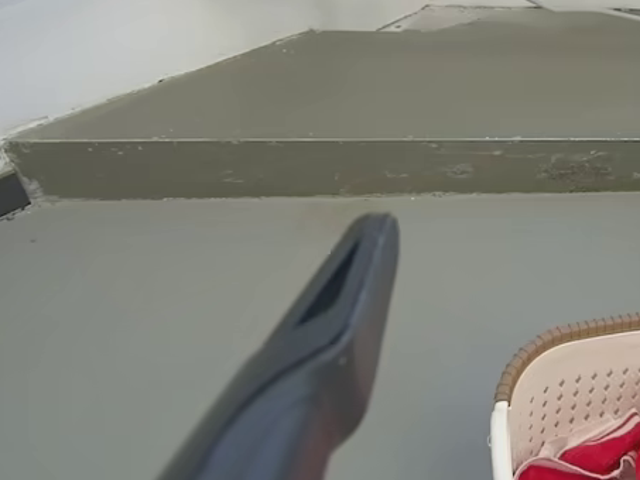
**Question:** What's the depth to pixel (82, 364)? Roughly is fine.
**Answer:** 67 cm.

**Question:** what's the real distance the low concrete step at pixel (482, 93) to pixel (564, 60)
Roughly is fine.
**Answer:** 15 cm.

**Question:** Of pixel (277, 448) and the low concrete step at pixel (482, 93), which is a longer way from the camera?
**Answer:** The low concrete step at pixel (482, 93).

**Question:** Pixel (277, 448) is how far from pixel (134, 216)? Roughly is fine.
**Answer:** 75 cm.

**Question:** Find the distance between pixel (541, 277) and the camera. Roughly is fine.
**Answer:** 67 cm.

